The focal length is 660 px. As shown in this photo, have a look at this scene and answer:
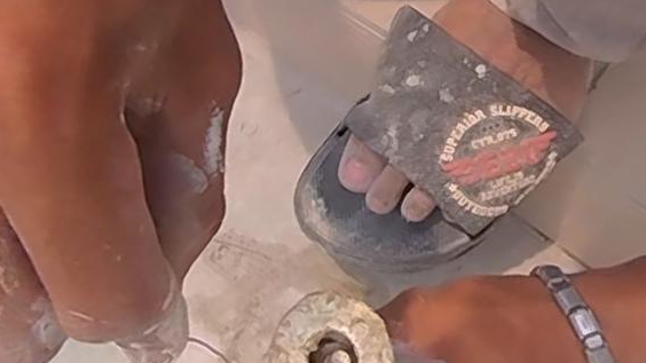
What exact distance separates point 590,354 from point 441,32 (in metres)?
0.200

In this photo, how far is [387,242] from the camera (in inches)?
16.45

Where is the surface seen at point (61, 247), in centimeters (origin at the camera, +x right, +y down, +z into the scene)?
(-4.1, 1.0, 10.1)

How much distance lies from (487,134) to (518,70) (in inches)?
1.73

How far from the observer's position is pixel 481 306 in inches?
10.44

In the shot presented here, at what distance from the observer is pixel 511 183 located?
1.281 feet

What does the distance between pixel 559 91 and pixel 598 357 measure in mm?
191

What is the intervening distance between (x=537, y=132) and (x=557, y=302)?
0.458 ft

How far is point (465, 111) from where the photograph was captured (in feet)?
1.258

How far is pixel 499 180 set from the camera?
38.9cm

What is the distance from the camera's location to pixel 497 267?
49.3 cm

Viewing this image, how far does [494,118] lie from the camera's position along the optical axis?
381mm

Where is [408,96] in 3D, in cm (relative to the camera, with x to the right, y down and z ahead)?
(4.9, -5.1, 39.1)

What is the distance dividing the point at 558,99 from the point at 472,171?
72 millimetres

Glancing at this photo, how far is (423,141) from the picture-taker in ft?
1.273

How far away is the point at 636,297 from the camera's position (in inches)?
10.36

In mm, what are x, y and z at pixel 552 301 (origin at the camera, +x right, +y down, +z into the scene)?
(88, 46, 267)

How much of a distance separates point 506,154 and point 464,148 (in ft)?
0.078
